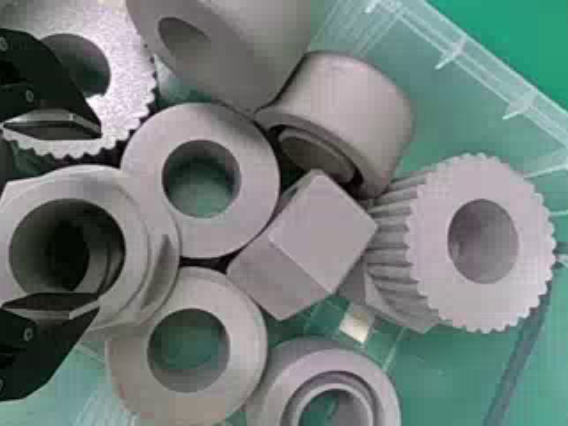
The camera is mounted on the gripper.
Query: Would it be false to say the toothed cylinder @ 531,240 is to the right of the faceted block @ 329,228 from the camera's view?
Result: No.
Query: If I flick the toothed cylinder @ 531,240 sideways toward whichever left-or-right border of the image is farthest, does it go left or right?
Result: Left.
